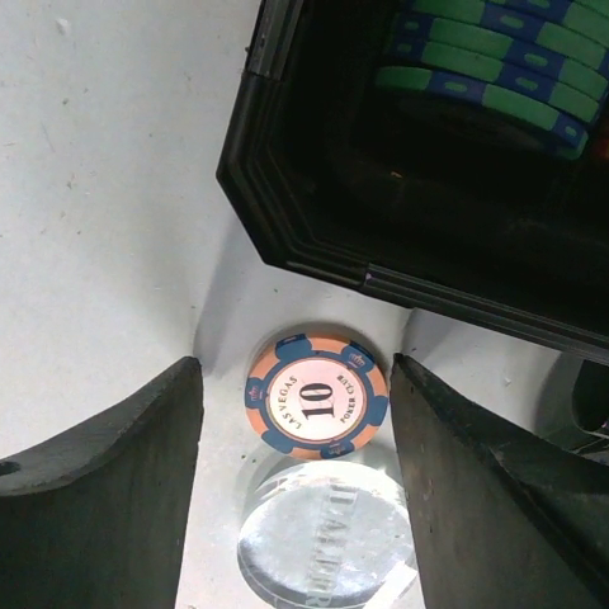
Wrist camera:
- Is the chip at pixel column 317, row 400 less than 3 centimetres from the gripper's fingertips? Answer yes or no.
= yes
